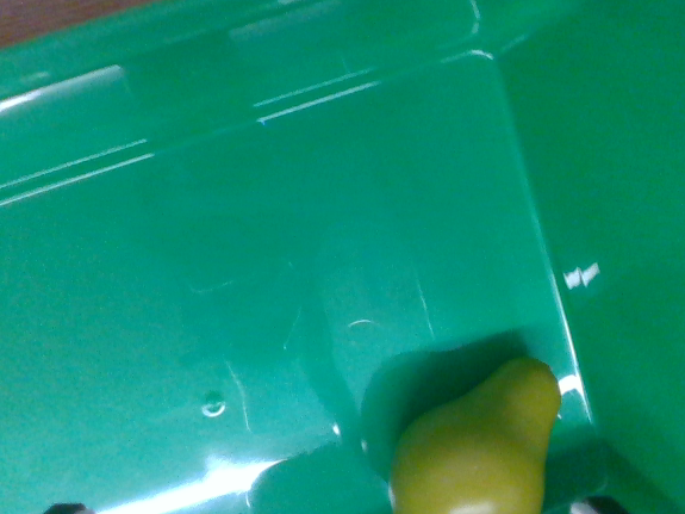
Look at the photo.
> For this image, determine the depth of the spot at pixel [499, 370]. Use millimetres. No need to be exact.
342 millimetres
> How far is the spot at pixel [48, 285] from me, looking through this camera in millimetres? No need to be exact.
312 millimetres
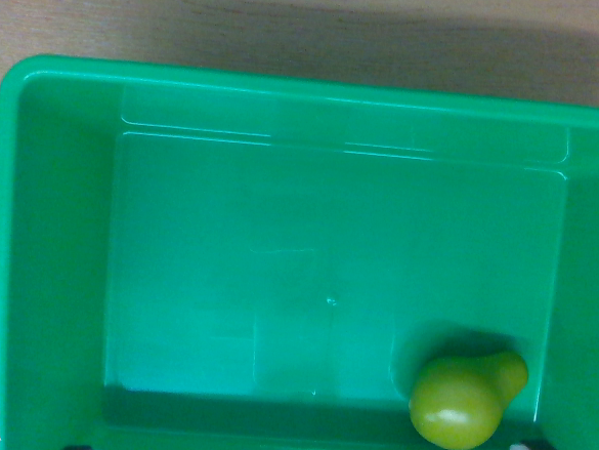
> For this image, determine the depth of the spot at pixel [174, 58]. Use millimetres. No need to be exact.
456 millimetres
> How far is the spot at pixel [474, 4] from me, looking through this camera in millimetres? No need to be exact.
458 millimetres
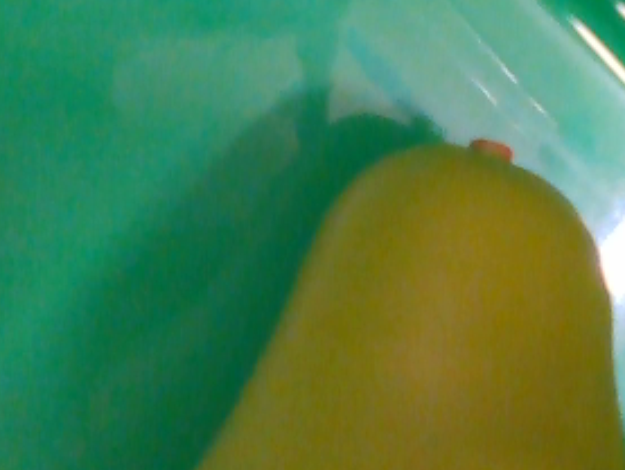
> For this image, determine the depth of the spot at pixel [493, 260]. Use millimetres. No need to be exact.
135 millimetres
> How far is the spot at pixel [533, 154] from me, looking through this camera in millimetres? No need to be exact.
164 millimetres
